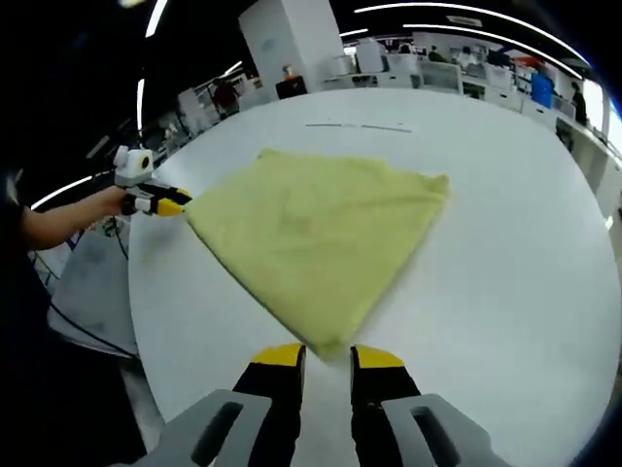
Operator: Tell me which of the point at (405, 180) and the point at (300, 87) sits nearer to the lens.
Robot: point at (405, 180)
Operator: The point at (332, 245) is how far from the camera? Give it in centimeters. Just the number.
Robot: 18.1
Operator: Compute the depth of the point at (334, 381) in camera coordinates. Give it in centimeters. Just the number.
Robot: 11.5
